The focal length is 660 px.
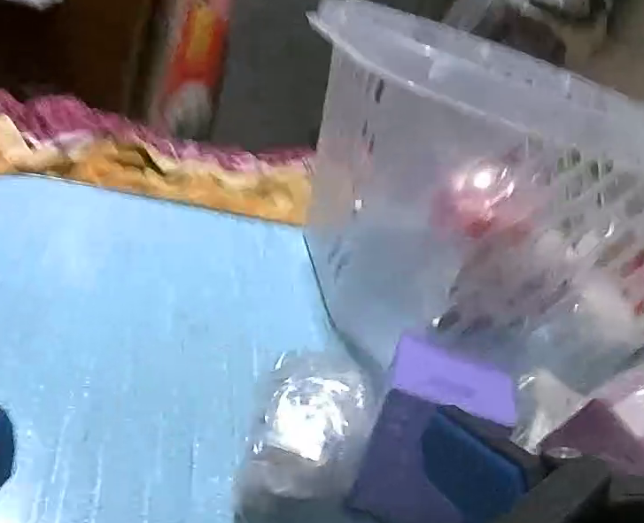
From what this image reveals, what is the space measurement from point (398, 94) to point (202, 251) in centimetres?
13.1

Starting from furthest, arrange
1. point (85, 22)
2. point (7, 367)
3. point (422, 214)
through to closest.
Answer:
point (85, 22) → point (422, 214) → point (7, 367)

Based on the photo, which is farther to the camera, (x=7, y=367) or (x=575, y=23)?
(x=575, y=23)

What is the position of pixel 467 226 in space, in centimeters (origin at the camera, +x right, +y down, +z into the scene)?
(5.5, -1.3, 24.5)

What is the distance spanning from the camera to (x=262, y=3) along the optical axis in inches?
96.77

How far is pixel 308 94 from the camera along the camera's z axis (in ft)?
8.693

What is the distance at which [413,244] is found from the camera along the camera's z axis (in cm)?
25.8

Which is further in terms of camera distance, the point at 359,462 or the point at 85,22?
the point at 85,22

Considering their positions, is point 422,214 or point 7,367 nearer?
point 7,367

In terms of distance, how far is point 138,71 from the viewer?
2298 millimetres

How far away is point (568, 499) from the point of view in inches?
3.34

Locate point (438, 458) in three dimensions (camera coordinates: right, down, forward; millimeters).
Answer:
(25, 40, 131)

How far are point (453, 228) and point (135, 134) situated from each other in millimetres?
1011

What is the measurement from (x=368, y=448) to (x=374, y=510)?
0.95 inches

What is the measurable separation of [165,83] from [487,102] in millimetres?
2348

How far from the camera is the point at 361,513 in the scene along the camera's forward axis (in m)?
0.200

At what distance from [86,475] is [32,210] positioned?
170mm

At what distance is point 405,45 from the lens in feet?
0.738

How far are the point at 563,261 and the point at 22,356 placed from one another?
0.209 m

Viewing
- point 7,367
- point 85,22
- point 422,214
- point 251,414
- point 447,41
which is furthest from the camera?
point 85,22

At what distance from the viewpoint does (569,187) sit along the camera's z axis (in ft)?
0.792

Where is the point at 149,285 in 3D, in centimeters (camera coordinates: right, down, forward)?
(-7.4, 1.0, 28.0)

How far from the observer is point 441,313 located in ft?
0.854
